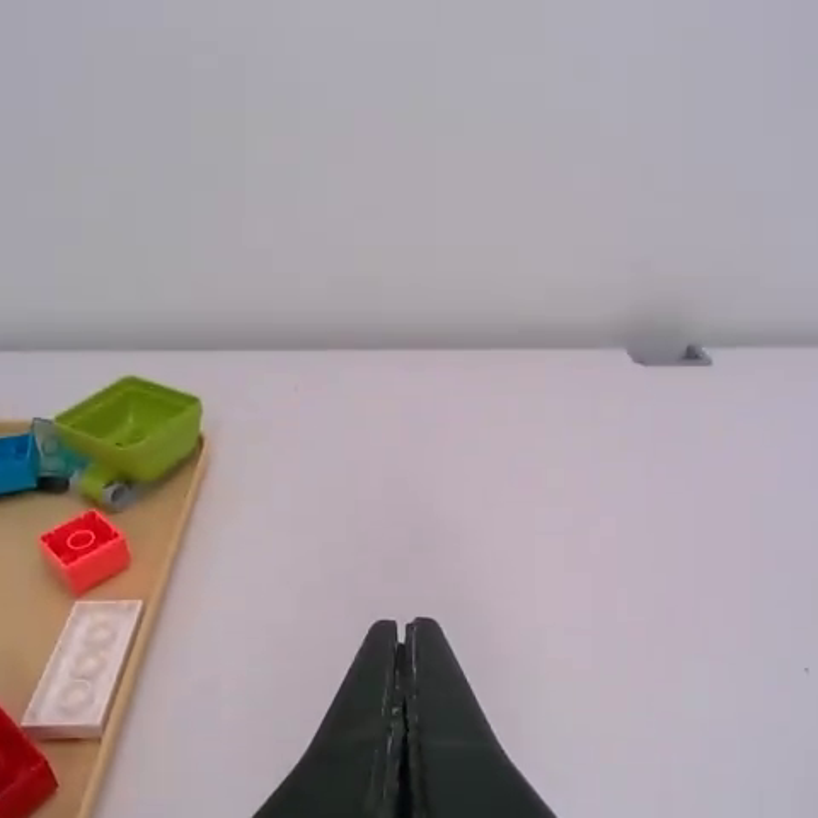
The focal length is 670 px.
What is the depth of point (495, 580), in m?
0.351
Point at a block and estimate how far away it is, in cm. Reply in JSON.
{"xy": [77, 689], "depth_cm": 27.9}
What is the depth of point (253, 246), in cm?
54.3
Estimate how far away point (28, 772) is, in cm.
24.2
